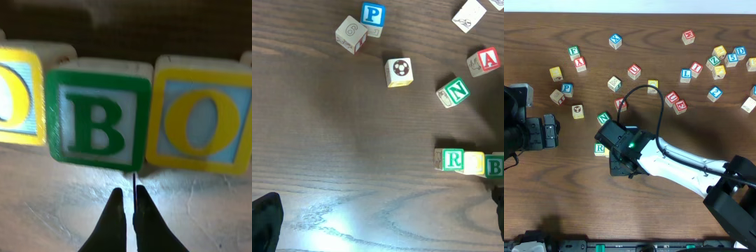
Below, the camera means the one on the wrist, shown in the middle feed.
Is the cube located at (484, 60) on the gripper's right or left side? Right
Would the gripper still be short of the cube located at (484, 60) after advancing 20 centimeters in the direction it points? Yes
